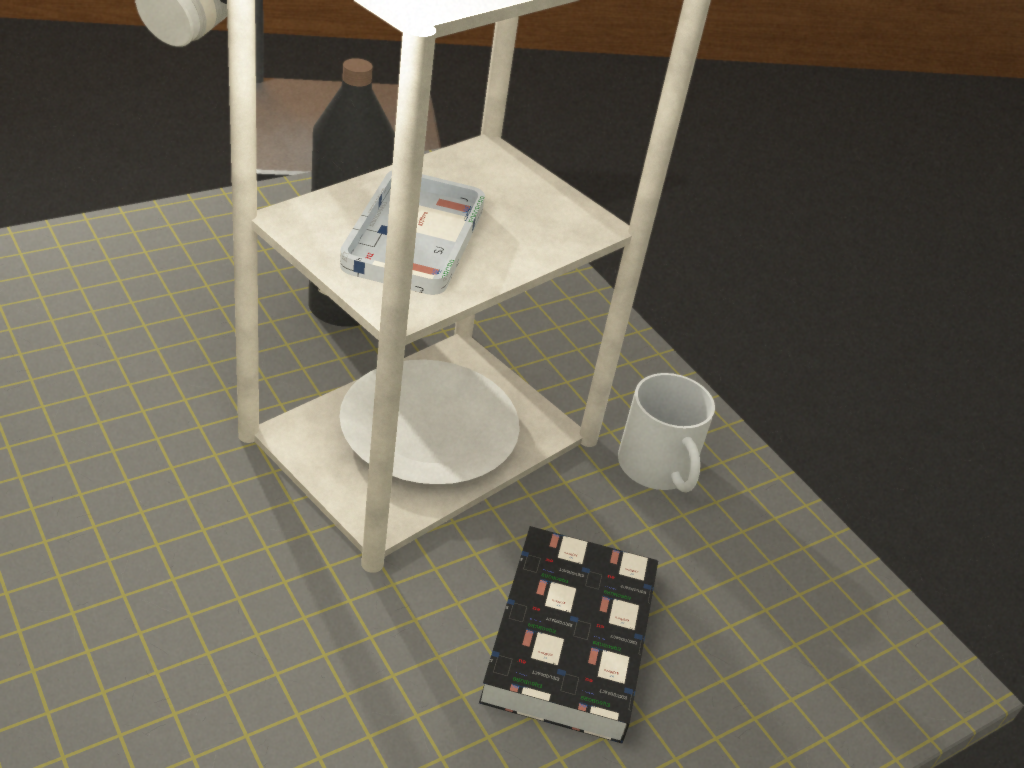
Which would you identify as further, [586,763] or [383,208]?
[383,208]

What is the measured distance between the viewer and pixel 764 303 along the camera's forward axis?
10.357 ft

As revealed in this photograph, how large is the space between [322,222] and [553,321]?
452 mm

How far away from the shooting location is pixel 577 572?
110.1 cm

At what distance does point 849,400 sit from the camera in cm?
289.5

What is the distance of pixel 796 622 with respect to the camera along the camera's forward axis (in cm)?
113.2

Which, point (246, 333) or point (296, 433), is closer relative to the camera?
point (246, 333)

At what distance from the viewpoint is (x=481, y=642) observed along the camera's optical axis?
1.065m

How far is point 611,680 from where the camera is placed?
1.015m

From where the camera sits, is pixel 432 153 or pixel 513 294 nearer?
pixel 513 294

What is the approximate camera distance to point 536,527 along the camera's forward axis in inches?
46.40

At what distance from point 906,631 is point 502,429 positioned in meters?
0.453

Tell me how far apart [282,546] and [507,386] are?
0.332 meters

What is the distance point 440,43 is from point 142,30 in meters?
0.991

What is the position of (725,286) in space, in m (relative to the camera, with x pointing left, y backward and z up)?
(-0.583, -3.192, 0.266)

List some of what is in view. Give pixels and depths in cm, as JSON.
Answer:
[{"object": "book", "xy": [572, 635], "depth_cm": 104.6}, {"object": "plate", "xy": [437, 422], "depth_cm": 125.4}]

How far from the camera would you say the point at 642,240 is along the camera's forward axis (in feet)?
3.601

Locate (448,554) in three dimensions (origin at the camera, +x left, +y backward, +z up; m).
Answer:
(0.062, -1.137, -0.166)
